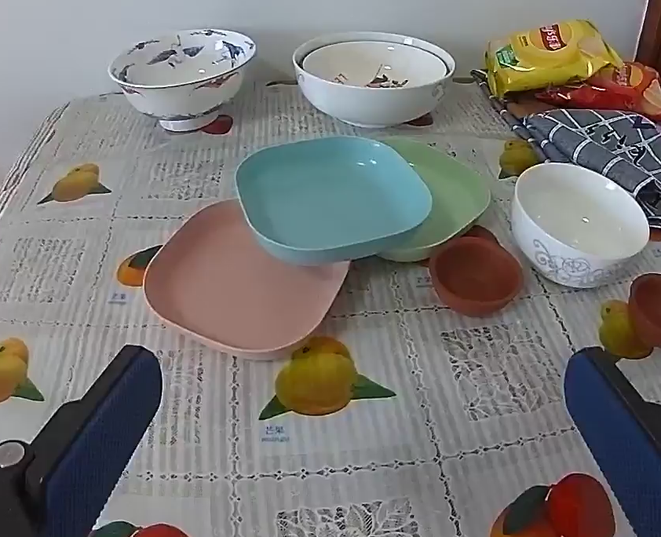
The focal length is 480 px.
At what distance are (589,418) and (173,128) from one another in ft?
1.819

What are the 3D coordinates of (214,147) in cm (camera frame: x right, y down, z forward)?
(-13.0, -13.2, 51.6)

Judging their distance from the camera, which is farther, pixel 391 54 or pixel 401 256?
pixel 391 54

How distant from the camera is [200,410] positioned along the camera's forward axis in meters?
0.300

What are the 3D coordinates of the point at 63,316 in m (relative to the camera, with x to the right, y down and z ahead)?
(-0.215, 0.044, 0.347)

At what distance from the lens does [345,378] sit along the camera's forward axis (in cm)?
32.1

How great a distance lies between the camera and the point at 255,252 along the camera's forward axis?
0.385 metres

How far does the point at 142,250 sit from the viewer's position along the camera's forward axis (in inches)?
15.81

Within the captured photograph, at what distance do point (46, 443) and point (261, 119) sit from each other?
537 mm

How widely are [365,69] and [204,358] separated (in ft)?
1.488

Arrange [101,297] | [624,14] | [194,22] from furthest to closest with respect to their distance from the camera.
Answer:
[624,14], [194,22], [101,297]

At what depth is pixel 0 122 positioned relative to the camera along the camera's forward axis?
620mm

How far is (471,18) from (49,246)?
63.1cm

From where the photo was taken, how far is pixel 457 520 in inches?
9.74

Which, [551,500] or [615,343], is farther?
[615,343]

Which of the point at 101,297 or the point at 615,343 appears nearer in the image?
the point at 615,343

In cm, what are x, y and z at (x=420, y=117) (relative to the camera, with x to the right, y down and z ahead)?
(11.0, -18.5, 56.7)

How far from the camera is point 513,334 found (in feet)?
1.125

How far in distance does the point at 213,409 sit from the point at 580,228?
0.336 meters

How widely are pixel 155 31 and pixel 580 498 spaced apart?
2.300 ft

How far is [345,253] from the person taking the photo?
326mm

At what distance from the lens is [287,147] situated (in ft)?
1.346

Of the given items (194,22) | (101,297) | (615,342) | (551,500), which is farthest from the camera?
(194,22)
